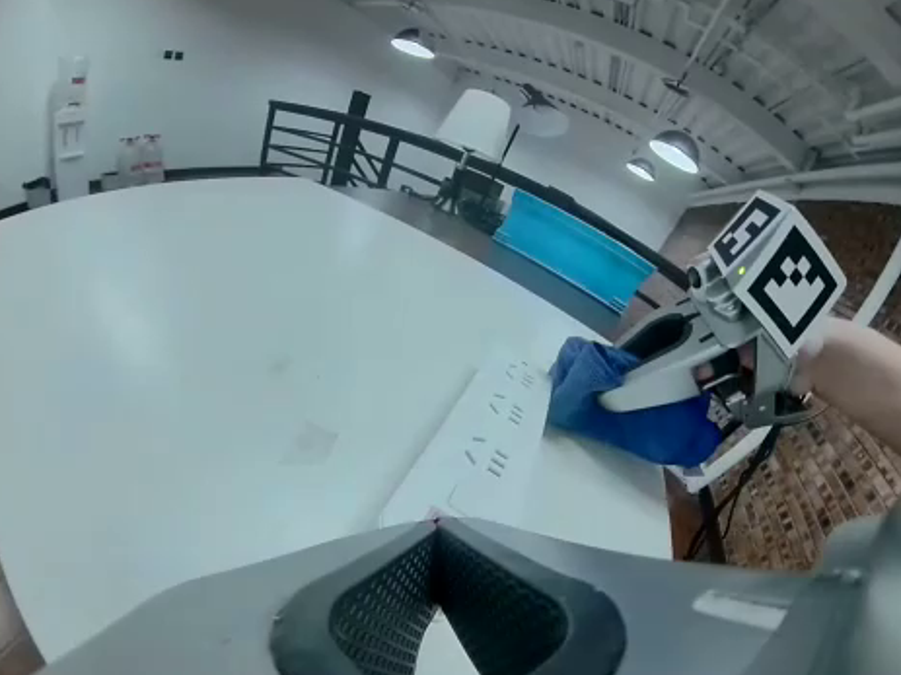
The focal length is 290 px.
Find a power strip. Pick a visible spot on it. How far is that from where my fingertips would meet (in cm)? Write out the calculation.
Where the fingertips would meet: at (443, 495), depth ≈ 11.0 cm
Power strip: at (479, 442), depth ≈ 15.4 cm
Ahead = object depth − fingertip depth = 15.4 − 11.0 = 4.4 cm
Right of the fingertips ≈ 2.2 cm
Down from the fingertips ≈ -0.9 cm
Straight-line distance = √(ahead² + right² + down²) = √(4.4² + 2.2² + (-0.9)²) = 5.0 cm
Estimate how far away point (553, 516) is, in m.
0.155
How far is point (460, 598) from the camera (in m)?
0.078
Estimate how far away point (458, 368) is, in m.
0.238
